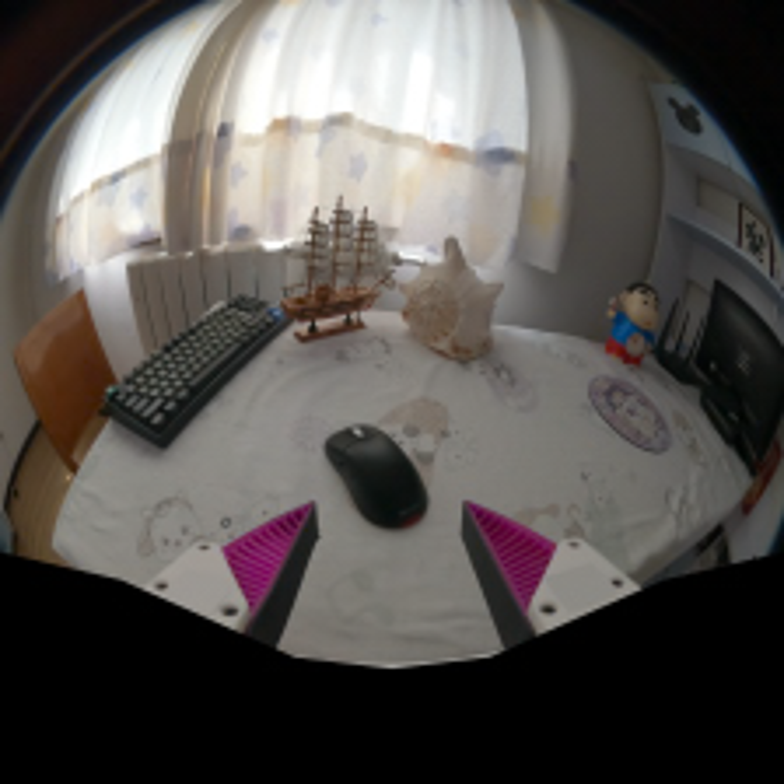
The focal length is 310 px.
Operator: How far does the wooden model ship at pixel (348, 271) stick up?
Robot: approximately 0.186 metres
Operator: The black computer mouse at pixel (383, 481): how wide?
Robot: approximately 0.058 metres
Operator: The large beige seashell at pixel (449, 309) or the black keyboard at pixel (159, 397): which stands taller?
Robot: the large beige seashell
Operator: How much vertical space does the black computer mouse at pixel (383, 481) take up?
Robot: approximately 0.032 metres
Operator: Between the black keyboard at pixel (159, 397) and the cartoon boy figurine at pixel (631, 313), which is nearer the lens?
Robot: the black keyboard
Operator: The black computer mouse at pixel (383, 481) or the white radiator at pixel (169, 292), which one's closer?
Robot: the black computer mouse
